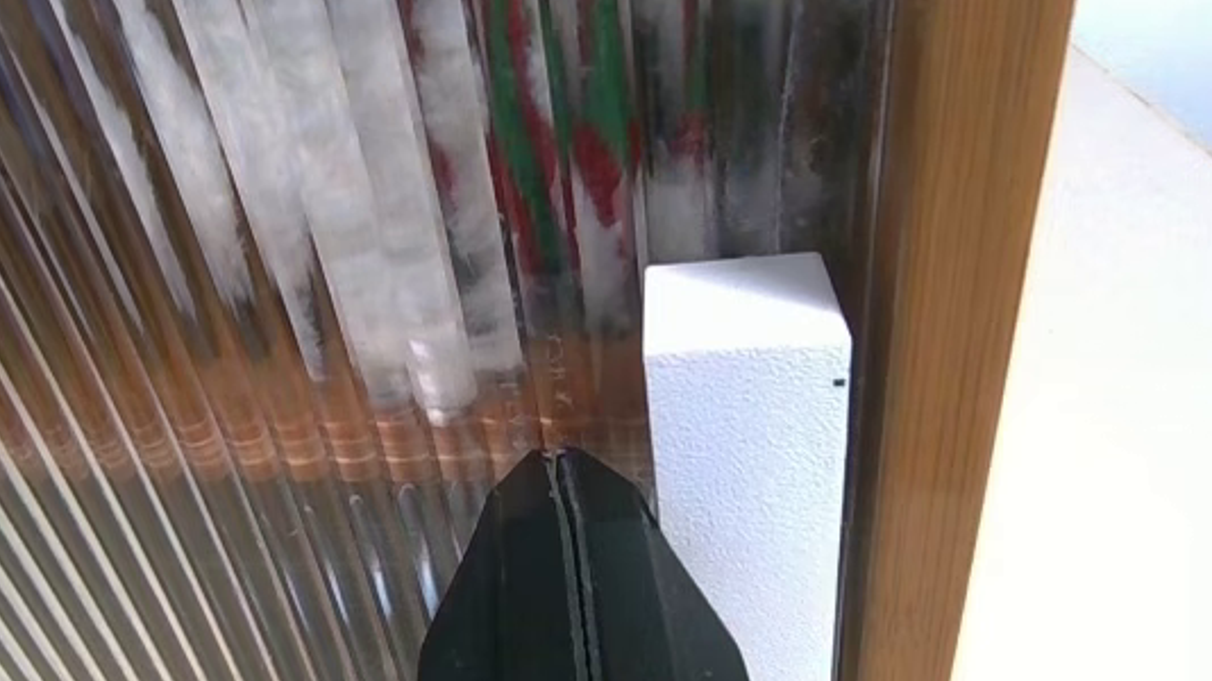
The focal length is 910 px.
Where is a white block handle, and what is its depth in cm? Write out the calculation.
Pixel: (750, 482)
Edges: (657, 492), (845, 492)
Size in the image = 845 - 657 = 188 px
Actual size ≈ 1.8 cm
Distance from the camera = focal length · actual size / size in the image = 910 · 1.8 / 188 = 8.7 cm
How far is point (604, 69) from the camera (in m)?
0.087
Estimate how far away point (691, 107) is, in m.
0.088
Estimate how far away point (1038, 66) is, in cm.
7.0
